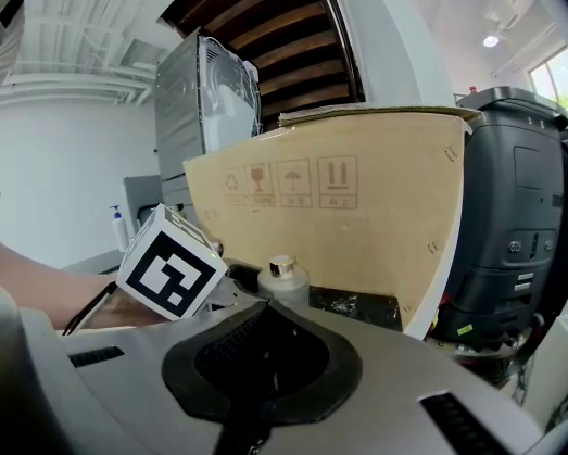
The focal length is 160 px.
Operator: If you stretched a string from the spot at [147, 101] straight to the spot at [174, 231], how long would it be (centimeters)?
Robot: 305.9 centimeters or so.
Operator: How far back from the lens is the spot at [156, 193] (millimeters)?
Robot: It's 1799 millimeters away.
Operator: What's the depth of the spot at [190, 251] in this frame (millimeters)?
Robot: It's roughly 105 millimeters from the lens.
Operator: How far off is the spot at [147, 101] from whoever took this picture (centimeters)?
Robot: 155.5 centimeters from the camera.
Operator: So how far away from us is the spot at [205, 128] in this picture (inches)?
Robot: Around 24.9 inches.
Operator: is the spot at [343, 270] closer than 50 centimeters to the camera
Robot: Yes.
